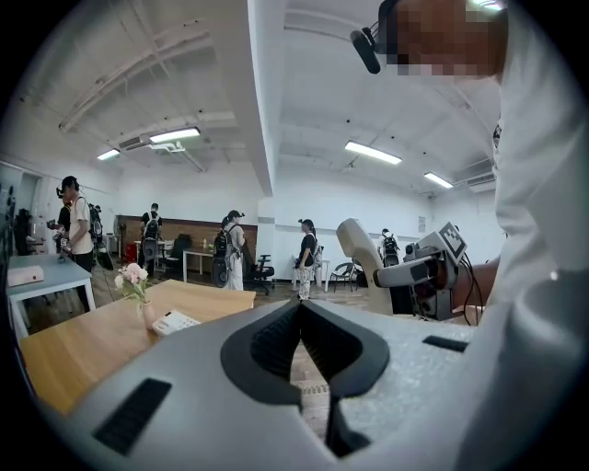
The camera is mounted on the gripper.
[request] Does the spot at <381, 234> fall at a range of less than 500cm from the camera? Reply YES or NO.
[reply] YES.
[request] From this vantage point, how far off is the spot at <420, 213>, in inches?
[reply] 160.1in.
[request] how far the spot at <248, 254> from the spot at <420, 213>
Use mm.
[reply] 5780mm.
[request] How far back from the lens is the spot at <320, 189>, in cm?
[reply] 356.5cm.
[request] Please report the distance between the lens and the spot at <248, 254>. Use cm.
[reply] 276.4cm.
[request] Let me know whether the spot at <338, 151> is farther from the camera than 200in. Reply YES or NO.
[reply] NO.
